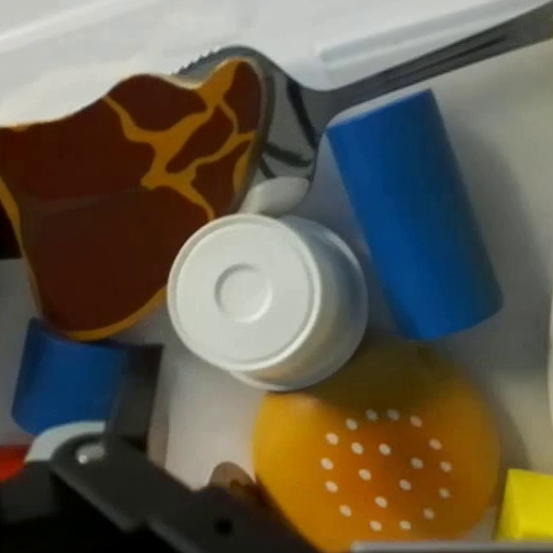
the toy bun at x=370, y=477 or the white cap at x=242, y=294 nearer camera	the white cap
